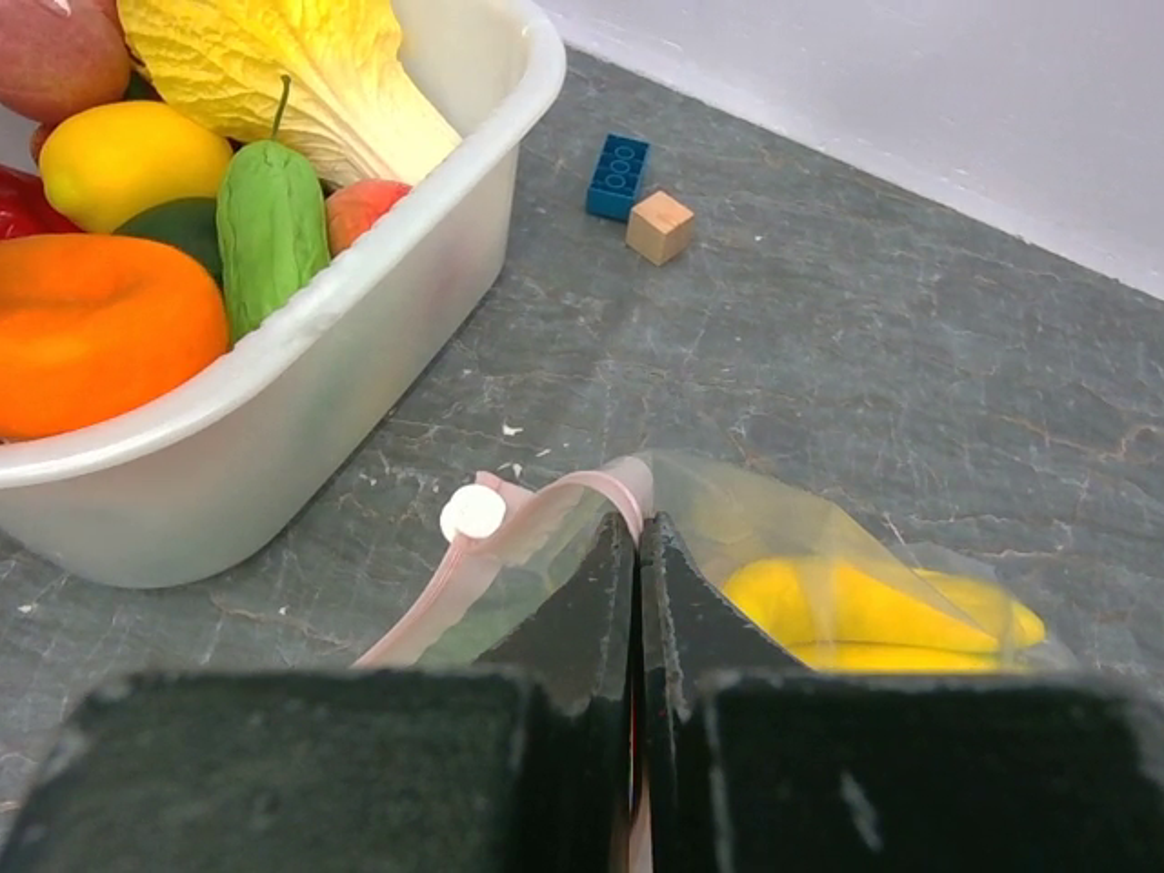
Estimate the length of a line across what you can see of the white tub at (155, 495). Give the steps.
True size ≈ 28.9 cm
Opposite edges: (18, 540), (563, 72)
Apparent size = √((563 − 18)² + (540 − 72)²) = 718 px
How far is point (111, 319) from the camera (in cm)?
23.8
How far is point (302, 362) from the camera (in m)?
0.29
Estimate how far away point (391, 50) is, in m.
0.41
